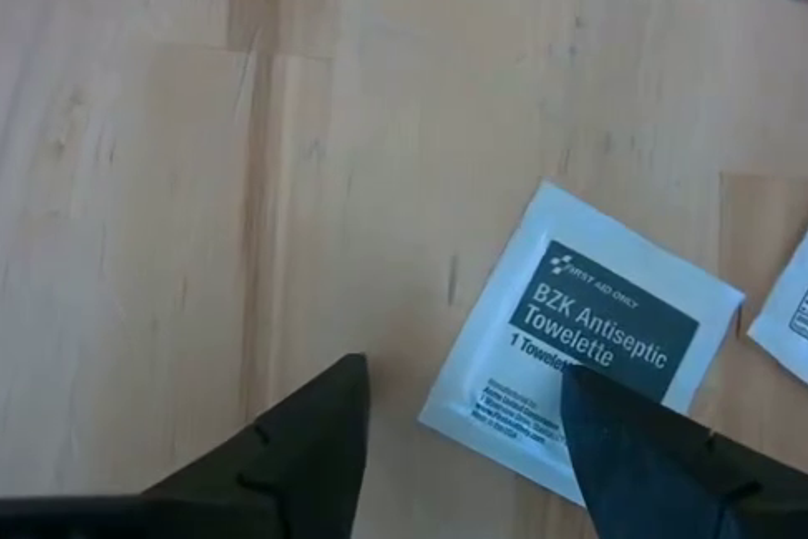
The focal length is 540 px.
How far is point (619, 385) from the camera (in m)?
0.09
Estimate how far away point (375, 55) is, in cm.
9.4
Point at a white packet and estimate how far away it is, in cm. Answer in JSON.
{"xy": [596, 302], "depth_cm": 9.7}
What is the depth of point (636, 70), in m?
0.10
